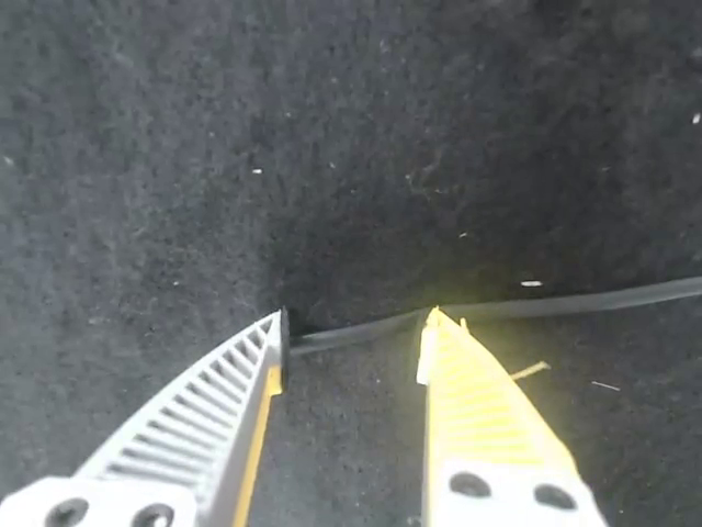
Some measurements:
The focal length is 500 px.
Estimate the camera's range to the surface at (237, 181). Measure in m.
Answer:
Roughly 0.107 m.
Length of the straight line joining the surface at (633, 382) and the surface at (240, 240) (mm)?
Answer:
Roughly 107 mm.
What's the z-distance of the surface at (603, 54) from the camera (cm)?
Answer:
Roughly 9.7 cm.
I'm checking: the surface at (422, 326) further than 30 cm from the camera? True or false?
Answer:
False.
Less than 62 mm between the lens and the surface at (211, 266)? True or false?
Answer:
False.
